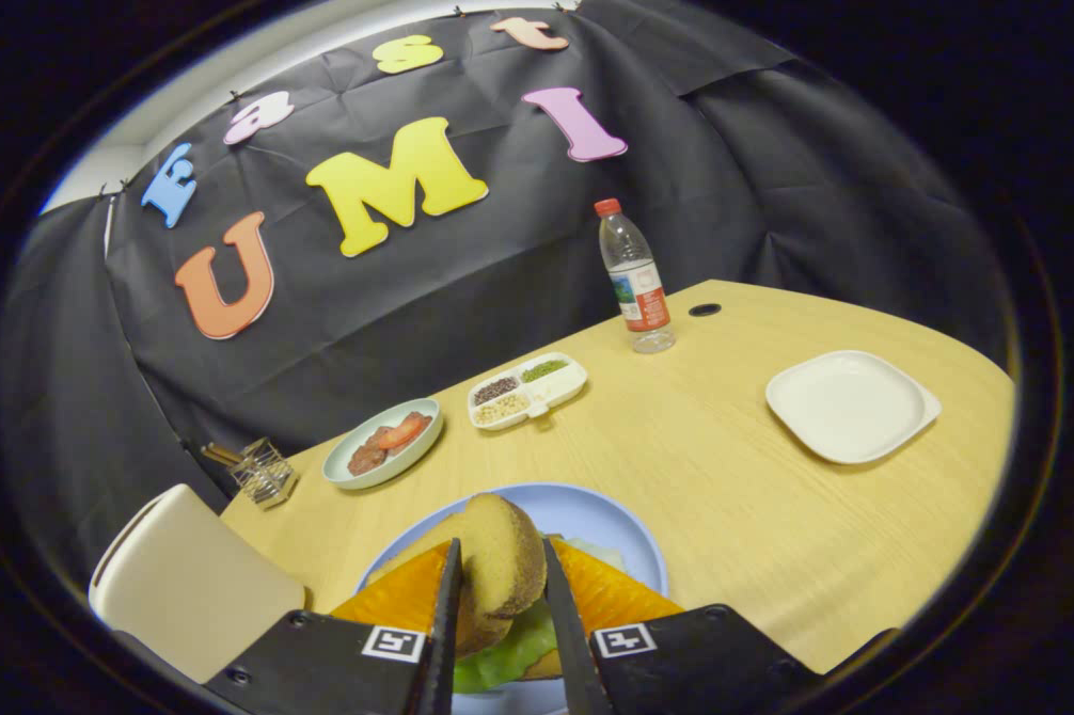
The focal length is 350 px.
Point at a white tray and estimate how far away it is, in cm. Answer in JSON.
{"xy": [549, 391], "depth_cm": 43.8}
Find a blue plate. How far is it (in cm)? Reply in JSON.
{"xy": [578, 513], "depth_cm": 20.6}
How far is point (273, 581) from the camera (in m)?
0.18
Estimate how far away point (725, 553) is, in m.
0.14
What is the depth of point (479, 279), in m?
0.71
